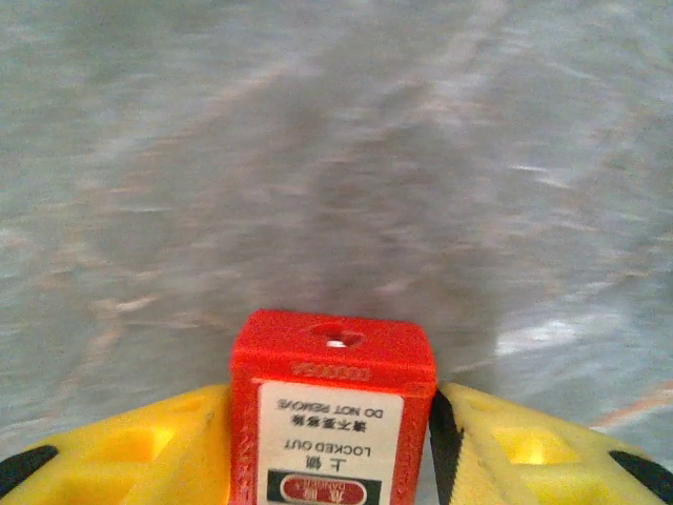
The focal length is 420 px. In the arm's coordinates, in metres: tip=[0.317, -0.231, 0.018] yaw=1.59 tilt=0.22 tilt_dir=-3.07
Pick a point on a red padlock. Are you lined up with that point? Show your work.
Red padlock: at (331, 363)
Going straight down, the gripper lands at: (336, 406)
Gap right in the picture ≈ -0.001 m
Gap up in the picture ≈ 0.018 m
Picture right, in the arm's axes = (cos(yaw), sin(yaw)) = (cos(1.59), sin(1.59)) = (-0.019, 1.000)
Picture up, in the arm's axes = (-sin(yaw), cos(yaw)) = (-1.000, -0.019)
Move = gap right × picture right + gap up × picture up = -0.001 × (-0.019, 1.000) + 0.018 × (-1.000, -0.019) = (-0.018, -0.001) m
Target = tip + move = (0.317, -0.231) + (-0.018, -0.001) = (0.299, -0.232) m
Distance to move = √((-0.018)² + (-0.001)²) = 0.018 m
Lined up (within 0.02 m)? 0.018 < 0.02, so yes
